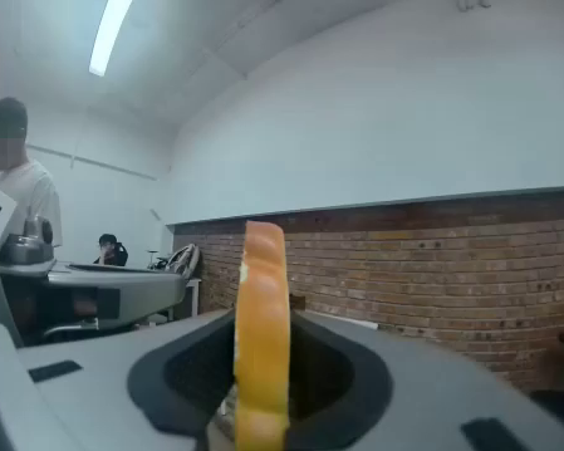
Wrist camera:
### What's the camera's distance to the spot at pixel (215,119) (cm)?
192.9

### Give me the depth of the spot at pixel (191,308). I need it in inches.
78.4

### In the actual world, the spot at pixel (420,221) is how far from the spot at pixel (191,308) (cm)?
232.0

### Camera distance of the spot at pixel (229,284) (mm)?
1723

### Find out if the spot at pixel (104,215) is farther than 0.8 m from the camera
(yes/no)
Yes

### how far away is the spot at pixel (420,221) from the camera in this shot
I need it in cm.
90.9

